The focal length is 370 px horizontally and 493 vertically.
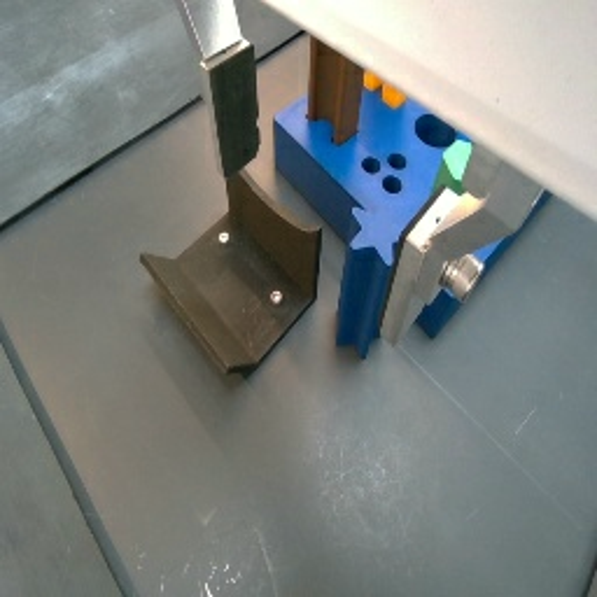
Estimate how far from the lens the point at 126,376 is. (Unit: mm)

308 mm.

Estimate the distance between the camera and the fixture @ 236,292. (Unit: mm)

337 mm.

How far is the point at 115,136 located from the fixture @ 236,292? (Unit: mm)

226 mm.

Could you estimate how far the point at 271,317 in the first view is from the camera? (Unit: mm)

326 mm.

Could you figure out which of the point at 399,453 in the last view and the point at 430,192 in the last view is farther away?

The point at 430,192 in the last view.

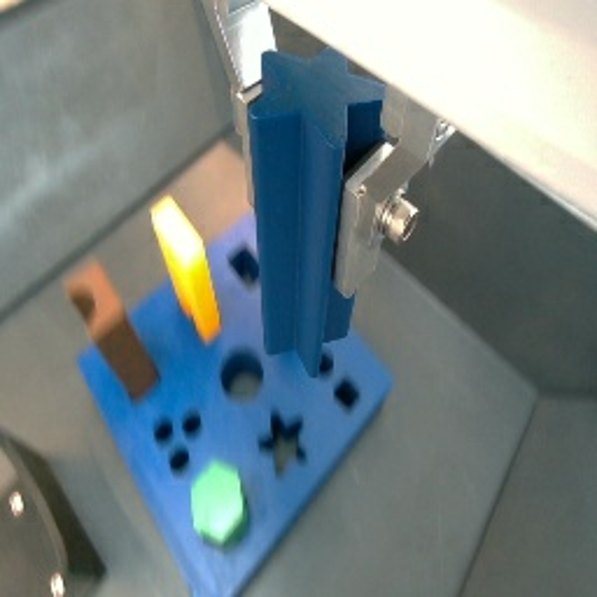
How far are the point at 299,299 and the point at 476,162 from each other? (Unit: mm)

290 mm.

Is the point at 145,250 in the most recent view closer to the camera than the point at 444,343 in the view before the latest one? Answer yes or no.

No.

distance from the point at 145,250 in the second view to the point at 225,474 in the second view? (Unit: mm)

292 mm.

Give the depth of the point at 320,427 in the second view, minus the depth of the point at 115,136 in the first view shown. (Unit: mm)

-79 mm.

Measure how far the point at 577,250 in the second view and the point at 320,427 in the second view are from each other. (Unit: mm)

263 mm.

